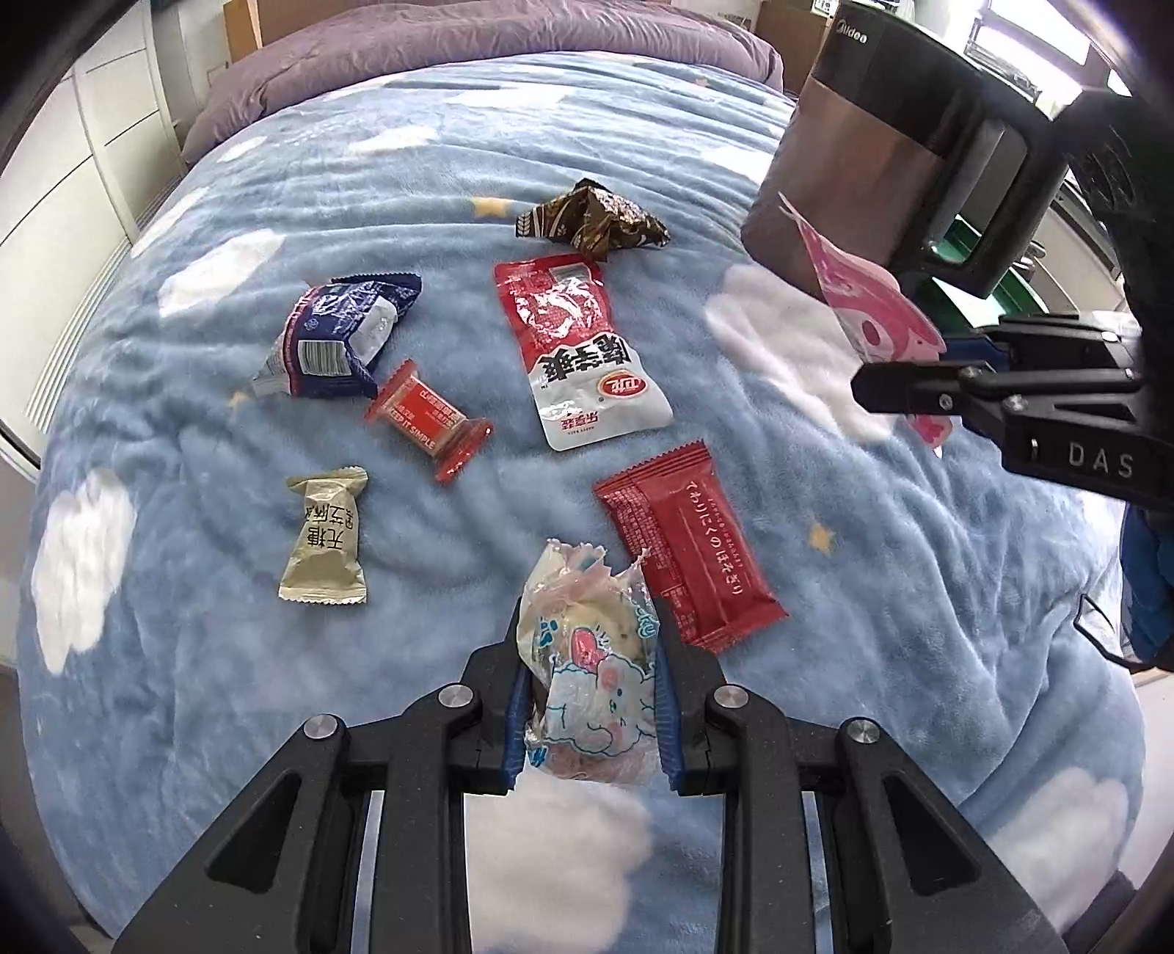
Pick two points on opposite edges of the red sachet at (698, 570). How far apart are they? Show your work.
Real size ≈ 9.0 cm
Endpoints: (645, 460), (734, 643)
Size in the image = √((734 − 645)² + (643 − 460)²) = 203 px
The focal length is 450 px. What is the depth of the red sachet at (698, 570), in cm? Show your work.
Distance from the camera = focal length × real size / size in the image = 450 × 9.0 / 203 = 20.0 cm
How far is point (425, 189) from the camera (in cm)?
30.1
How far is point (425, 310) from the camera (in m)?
0.23
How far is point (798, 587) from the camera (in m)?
0.19
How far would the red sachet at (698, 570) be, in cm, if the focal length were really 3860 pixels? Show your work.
Distance from the camera = focal length × real size / size in the image = 3860 × 9.0 / 203 = 171.1 cm
